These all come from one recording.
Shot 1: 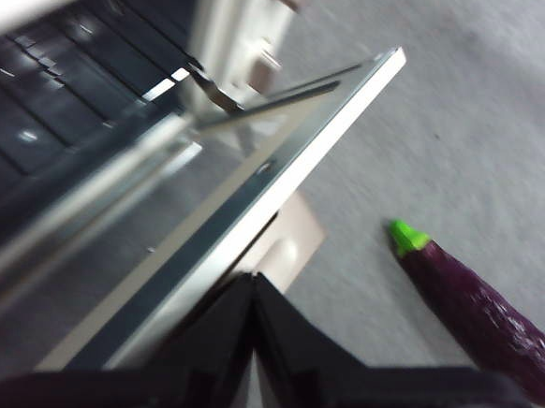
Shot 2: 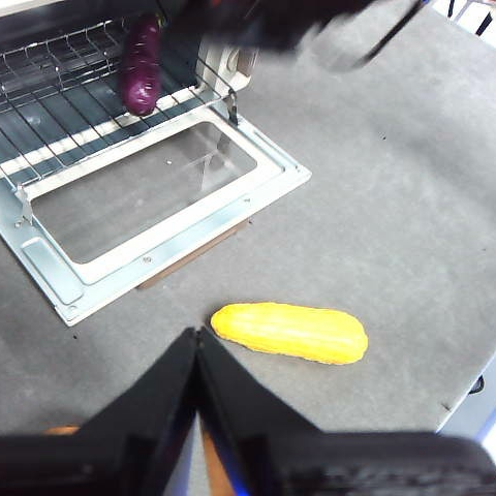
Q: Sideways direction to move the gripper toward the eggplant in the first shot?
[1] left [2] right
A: 2
